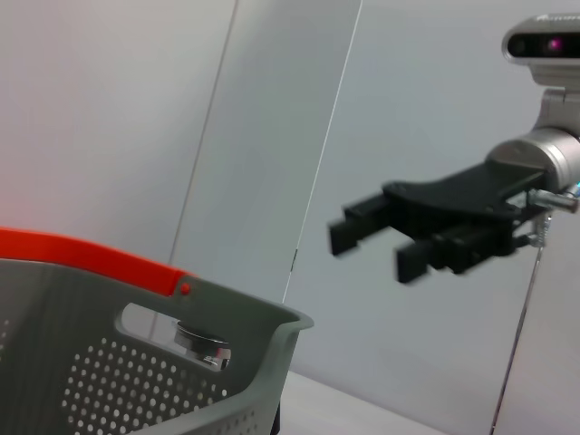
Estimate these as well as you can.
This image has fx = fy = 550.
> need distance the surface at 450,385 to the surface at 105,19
69.6 cm
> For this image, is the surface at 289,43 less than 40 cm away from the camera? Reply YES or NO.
NO
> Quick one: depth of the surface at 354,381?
91.7 cm
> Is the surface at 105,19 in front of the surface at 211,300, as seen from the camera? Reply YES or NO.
NO
